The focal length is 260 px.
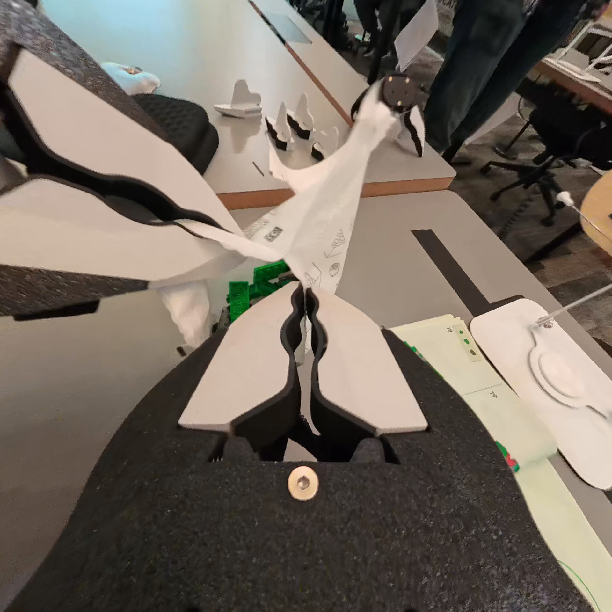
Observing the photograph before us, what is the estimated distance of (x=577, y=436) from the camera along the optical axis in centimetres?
31.3

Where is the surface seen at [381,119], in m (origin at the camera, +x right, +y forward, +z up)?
(0.040, 0.134, 0.098)

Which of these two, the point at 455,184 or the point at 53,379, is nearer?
the point at 53,379

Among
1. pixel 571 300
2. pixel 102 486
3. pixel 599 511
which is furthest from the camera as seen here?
pixel 571 300

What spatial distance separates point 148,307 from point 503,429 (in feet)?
1.39

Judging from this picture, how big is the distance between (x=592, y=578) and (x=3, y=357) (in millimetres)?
597

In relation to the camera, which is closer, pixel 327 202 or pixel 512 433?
pixel 327 202

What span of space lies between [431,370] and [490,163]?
2714 mm

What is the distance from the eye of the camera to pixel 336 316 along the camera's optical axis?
10.2cm

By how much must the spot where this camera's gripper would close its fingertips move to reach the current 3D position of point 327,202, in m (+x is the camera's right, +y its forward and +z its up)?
(0.011, -0.012, 0.043)

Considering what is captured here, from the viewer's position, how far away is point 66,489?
20.7 centimetres

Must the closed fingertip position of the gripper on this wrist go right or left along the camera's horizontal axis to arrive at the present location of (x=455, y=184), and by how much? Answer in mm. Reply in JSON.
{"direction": "right", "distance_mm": 1124}

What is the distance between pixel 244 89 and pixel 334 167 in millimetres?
495

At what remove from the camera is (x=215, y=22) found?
74.9 cm

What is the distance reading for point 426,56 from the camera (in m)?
3.70

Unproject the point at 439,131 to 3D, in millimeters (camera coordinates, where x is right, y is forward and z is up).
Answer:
(536, 1032, 702)

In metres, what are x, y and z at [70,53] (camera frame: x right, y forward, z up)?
(-0.073, 0.079, 0.078)

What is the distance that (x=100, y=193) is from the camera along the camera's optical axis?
94 mm

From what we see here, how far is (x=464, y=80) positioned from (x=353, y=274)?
3.407 feet

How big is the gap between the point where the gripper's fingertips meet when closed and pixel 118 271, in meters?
0.09

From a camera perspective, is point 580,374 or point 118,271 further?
point 580,374

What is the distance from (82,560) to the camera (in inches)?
1.59

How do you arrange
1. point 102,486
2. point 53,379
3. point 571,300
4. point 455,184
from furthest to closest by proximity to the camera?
point 455,184
point 571,300
point 53,379
point 102,486

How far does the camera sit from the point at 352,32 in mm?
3588

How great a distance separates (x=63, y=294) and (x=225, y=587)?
0.08 m

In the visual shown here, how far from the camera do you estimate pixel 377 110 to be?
0.423 ft

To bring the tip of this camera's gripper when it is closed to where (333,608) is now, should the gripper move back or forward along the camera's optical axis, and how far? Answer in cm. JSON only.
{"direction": "back", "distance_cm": 10.7}
